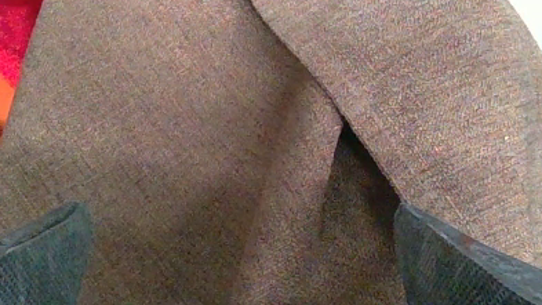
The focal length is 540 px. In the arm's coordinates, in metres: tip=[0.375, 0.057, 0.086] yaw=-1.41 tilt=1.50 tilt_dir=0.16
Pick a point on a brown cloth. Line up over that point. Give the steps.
Brown cloth: at (259, 58)
Going straight down, the gripper lands at: (219, 273)
Error right in the picture ≈ 0.013 m
Error up in the picture ≈ 0.079 m
Picture right, in the arm's axes = (cos(yaw), sin(yaw)) = (cos(-1.41), sin(-1.41)) = (0.160, -0.987)
Picture up, in the arm's axes = (-sin(yaw), cos(yaw)) = (0.987, 0.160)
Move = error right × picture right + error up × picture up = 0.013 × (0.160, -0.987) + 0.079 × (0.987, 0.160) = (0.080, 0.000) m
Goal = tip + move = (0.375, 0.057) + (0.080, 0.000) = (0.455, 0.057) m
Distance to move = √(0.080² + 0.000²) = 0.080 m
Lined up already (within 0.02 m)? 0.080 ≥ 0.02, so no
